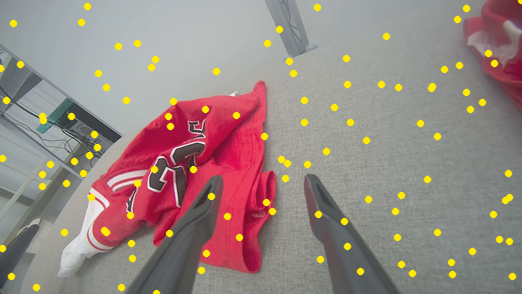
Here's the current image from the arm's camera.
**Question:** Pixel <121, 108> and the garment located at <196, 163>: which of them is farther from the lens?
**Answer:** pixel <121, 108>

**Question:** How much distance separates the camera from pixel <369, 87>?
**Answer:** 20.8 centimeters

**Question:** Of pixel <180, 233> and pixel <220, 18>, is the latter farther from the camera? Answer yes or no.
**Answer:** yes

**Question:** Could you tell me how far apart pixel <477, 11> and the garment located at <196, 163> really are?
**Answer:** 36.1 centimeters

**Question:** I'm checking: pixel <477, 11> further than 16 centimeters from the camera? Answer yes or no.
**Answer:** yes

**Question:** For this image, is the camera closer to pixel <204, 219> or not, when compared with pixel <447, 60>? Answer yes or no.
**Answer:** yes

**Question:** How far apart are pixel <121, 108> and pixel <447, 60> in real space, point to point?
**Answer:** 110.2 centimeters

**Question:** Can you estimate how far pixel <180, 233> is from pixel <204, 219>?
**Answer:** 1.0 centimeters

